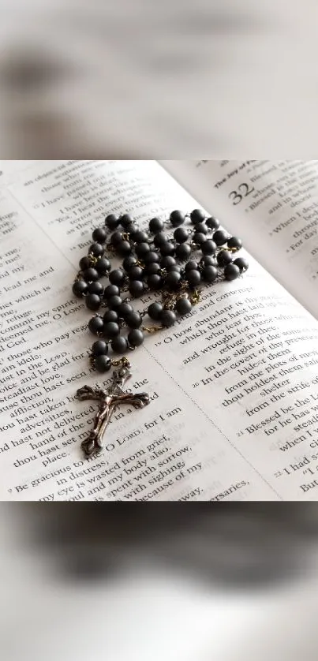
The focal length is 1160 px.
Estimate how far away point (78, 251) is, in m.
0.575
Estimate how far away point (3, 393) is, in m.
0.514
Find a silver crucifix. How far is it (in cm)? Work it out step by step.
Position in the image: (109, 405)
Endpoints: (84, 451), (129, 364)
Apparent size = √((129 − 84)² + (451 − 364)²) = 98 px
Real size ≈ 4.3 cm
Distance from the camera = focal length × real size / apparent size = 1160 × 4.3 / 98 = 50.9 cm
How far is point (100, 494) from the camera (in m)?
0.481
